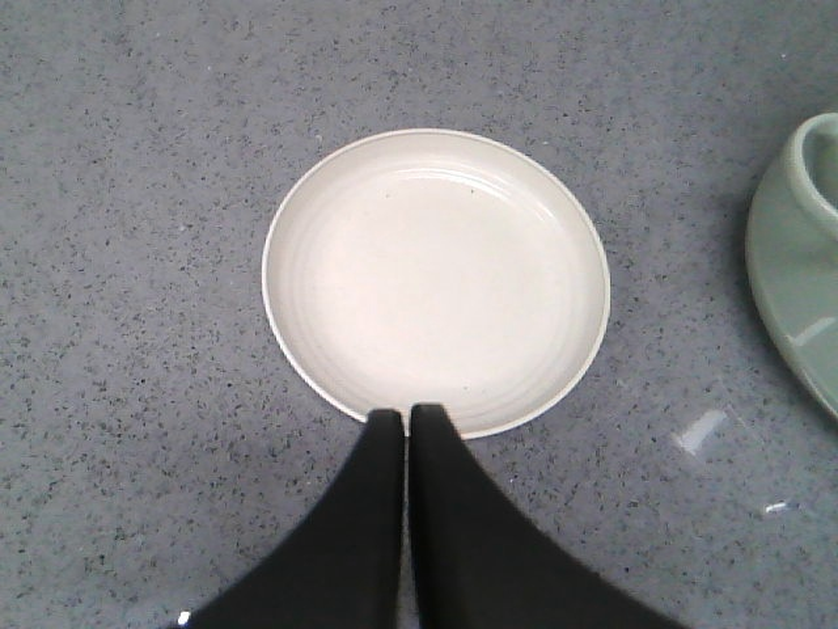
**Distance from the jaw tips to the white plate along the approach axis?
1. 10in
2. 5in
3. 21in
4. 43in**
1.

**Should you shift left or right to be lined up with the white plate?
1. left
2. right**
2.

